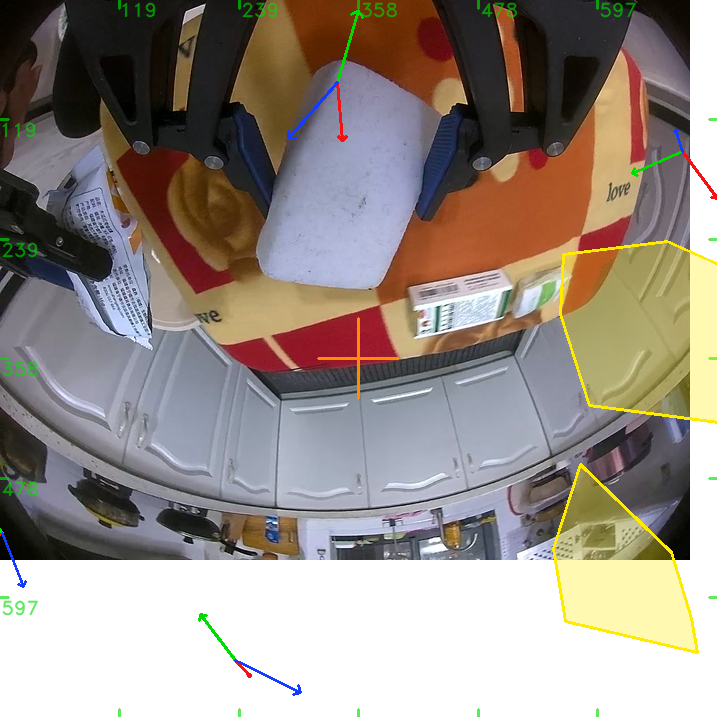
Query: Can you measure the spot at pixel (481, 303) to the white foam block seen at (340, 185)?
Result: 19.9cm.
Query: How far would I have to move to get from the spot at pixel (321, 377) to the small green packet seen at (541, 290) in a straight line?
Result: 127.4cm.
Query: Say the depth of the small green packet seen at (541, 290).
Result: 23.9cm.
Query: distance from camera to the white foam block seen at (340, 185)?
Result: 9.4cm.
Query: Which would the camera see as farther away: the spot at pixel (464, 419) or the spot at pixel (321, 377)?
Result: The spot at pixel (321, 377).
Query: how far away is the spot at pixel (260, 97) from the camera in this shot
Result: 13.8cm.
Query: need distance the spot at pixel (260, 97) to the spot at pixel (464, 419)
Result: 142.4cm.
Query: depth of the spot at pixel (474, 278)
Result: 23.9cm.
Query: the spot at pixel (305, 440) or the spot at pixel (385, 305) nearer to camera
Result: The spot at pixel (385, 305).
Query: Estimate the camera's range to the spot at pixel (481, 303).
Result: 23.3cm.
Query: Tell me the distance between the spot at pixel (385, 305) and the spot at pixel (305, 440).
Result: 128.7cm.
